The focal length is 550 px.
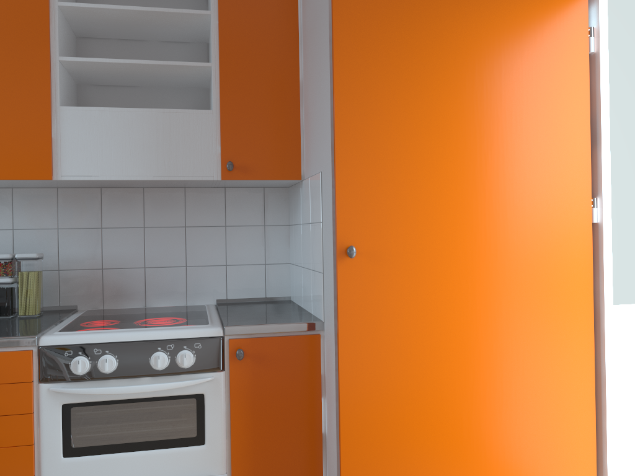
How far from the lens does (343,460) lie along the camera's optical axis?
1767 mm

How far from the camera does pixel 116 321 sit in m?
2.09

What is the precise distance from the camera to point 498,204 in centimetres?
182

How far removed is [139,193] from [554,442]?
6.41 feet

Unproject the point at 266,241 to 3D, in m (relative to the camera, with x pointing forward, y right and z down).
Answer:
(2.65, -0.17, 0.05)

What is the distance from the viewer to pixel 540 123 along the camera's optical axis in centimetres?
184

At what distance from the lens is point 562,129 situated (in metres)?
1.85

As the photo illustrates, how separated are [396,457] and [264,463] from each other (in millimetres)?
490

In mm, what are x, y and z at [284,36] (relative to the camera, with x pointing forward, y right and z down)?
(2309, -70, -820)

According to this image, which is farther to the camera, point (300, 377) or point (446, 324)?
point (300, 377)

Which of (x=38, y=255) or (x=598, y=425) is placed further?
(x=38, y=255)

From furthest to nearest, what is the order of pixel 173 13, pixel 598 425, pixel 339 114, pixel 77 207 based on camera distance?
pixel 77 207 > pixel 173 13 > pixel 598 425 > pixel 339 114

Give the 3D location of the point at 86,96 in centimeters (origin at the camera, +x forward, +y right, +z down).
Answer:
(250, -98, -61)

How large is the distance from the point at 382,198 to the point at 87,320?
1240 millimetres

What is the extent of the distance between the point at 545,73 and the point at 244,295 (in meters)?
1.58

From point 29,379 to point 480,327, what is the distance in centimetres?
150

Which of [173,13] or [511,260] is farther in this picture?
[173,13]

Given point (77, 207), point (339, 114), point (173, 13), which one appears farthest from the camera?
point (77, 207)

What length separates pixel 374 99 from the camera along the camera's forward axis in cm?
178

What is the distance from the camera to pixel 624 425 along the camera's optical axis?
20.6ft

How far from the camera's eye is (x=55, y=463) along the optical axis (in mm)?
1836

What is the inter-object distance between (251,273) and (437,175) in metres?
1.15

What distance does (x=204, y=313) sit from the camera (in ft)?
7.48
